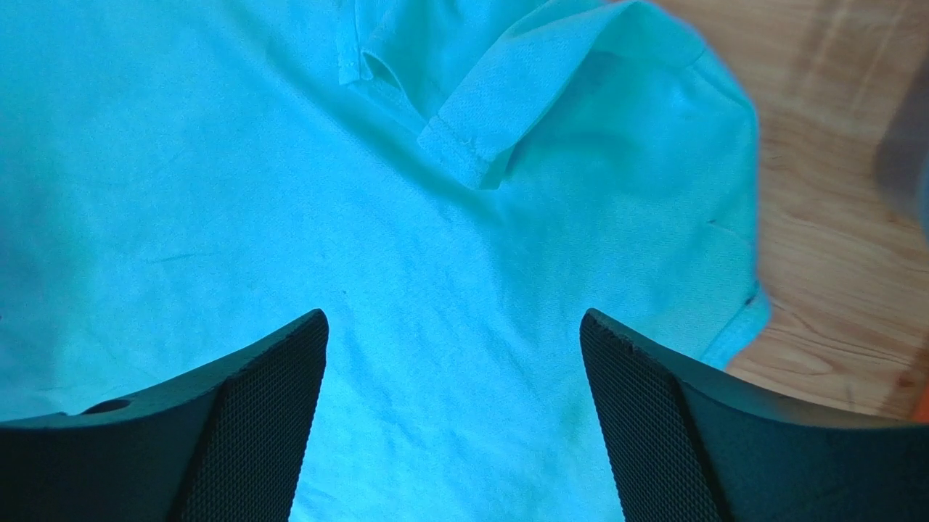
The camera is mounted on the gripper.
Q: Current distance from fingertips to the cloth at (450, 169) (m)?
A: about 0.120 m
